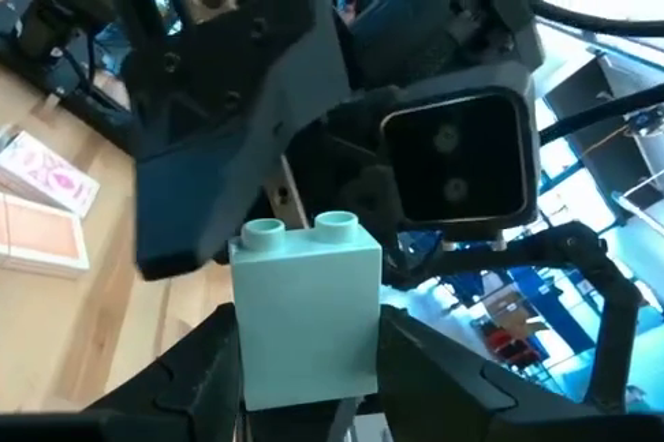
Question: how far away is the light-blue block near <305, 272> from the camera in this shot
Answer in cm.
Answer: About 9.5 cm

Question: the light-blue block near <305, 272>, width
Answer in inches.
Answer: About 1.2 in

